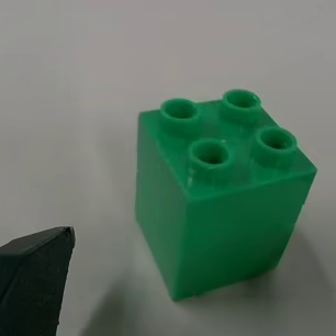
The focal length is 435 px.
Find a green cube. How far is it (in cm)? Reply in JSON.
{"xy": [222, 196], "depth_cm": 9.1}
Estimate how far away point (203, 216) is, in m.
0.093
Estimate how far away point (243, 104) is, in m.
0.114
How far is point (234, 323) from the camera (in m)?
0.111
